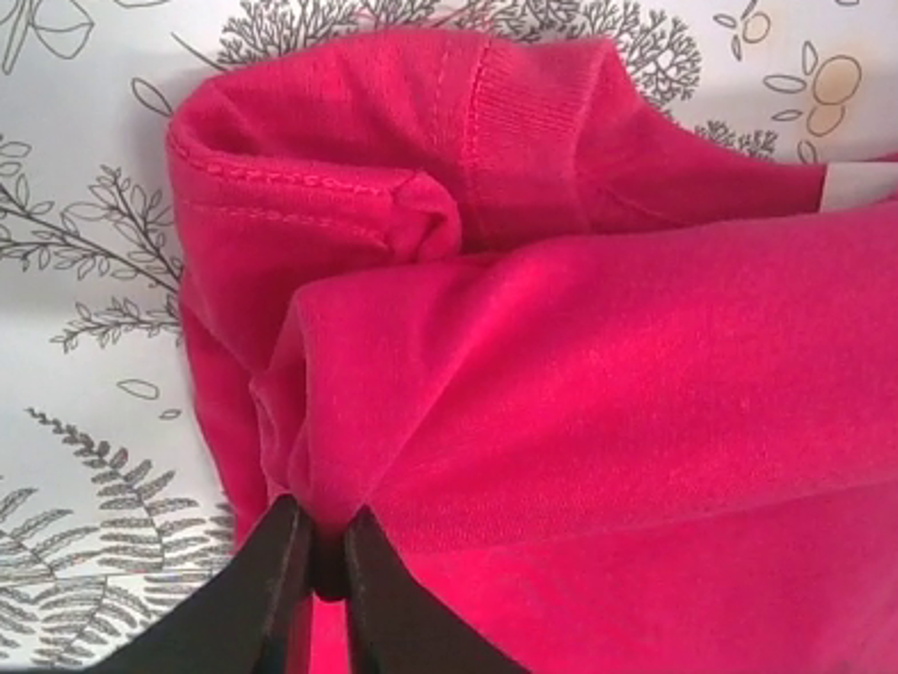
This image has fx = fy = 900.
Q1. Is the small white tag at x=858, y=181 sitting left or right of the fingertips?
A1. right

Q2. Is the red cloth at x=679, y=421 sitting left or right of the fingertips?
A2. right

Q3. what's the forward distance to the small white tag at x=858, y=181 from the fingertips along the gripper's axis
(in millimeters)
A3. 77mm

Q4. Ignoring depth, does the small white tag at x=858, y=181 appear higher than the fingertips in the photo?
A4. yes

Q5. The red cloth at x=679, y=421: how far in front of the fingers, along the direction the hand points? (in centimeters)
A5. 1.0cm

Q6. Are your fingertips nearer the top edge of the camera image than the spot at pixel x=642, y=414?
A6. no

